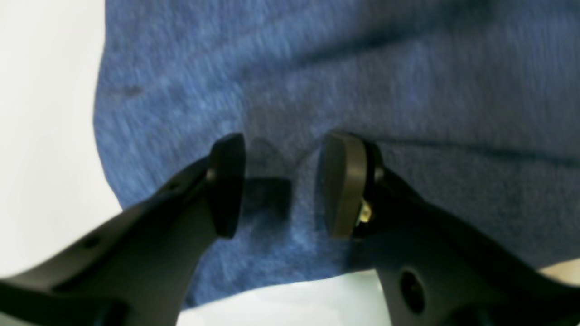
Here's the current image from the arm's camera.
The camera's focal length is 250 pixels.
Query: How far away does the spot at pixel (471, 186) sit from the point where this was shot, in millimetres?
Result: 107 mm
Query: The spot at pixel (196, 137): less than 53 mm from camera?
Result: No
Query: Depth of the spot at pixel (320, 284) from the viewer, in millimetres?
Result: 124 mm
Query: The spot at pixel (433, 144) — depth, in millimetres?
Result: 106 mm
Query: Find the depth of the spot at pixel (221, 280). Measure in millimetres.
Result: 132 mm
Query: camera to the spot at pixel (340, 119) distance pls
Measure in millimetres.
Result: 111 mm
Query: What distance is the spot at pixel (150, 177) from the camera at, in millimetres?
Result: 127 mm
